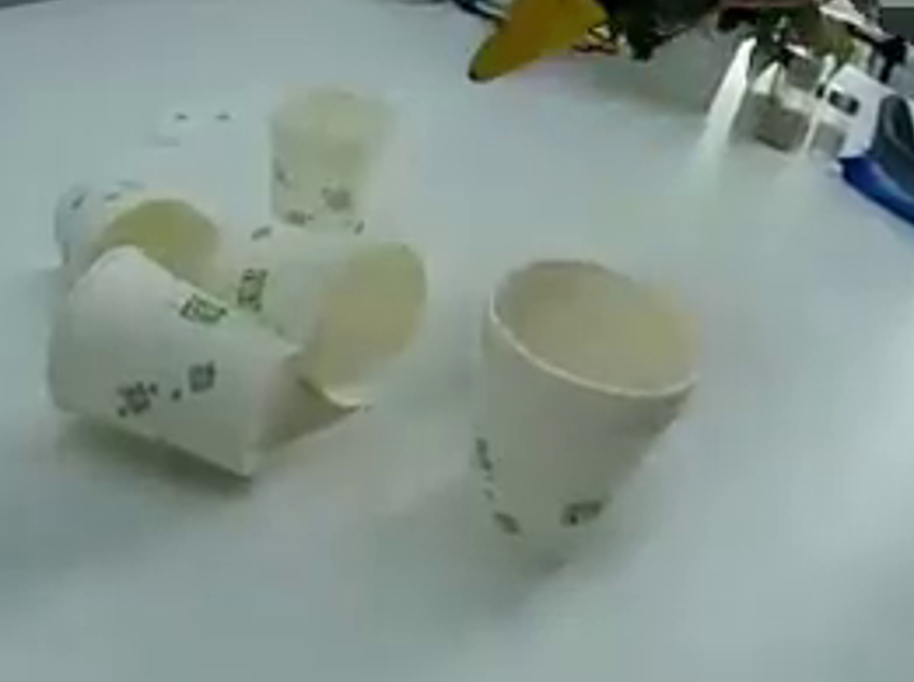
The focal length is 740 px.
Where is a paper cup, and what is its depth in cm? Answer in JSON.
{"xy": [590, 351], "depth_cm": 26.0}
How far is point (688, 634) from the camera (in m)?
0.271
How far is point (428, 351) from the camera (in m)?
0.364
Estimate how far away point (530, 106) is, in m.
0.677
